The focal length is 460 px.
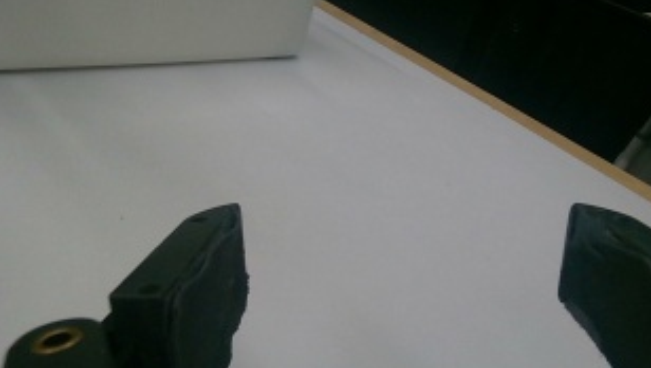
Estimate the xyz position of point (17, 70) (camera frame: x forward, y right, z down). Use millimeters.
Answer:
(318, -200, -73)

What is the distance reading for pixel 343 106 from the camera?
0.40m

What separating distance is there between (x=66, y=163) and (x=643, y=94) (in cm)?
172.2

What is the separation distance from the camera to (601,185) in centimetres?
39.4

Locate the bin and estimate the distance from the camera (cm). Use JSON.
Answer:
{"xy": [127, 3], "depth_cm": 32.7}

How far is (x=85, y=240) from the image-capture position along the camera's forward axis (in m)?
0.21

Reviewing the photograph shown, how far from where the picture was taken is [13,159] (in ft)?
0.81

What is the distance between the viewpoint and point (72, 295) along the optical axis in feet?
0.62

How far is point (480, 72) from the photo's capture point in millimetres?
1597

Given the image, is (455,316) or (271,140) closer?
(455,316)

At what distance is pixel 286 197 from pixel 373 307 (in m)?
0.09

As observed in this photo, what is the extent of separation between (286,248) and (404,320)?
2.75 inches

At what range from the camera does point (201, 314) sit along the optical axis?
75 millimetres

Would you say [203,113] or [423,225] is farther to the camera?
[203,113]

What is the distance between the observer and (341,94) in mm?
415

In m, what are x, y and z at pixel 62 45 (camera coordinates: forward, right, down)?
(0.319, -0.172, -0.091)

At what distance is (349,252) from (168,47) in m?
0.23

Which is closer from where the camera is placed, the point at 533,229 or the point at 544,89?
the point at 533,229
